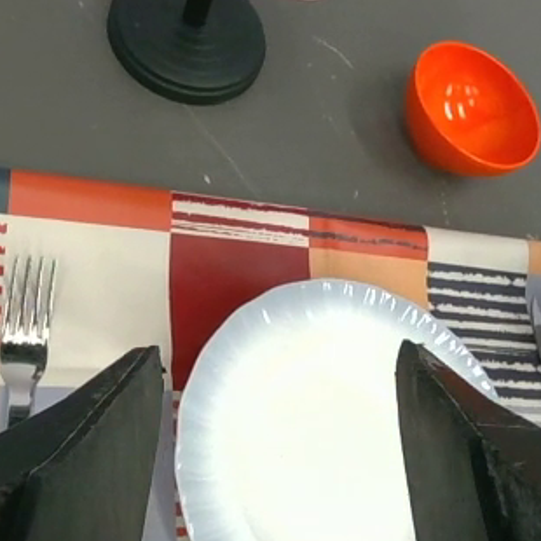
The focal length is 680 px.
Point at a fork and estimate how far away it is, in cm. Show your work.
Location: (28, 292)
Edge pixels: (1, 339), (47, 344)
Span in pixels = √((47 - 1)² + (344 - 339)²) = 46 px
Physical span ≈ 2.4 cm
Depth = focal length · physical span / span in pixels = 680 · 2.4 / 46 = 35.5 cm
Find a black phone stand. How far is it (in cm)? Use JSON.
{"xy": [187, 39], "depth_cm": 47.5}
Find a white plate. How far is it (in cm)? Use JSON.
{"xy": [288, 456], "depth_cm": 37.8}
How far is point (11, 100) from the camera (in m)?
0.418
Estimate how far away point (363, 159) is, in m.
0.515
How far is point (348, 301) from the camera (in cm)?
40.8
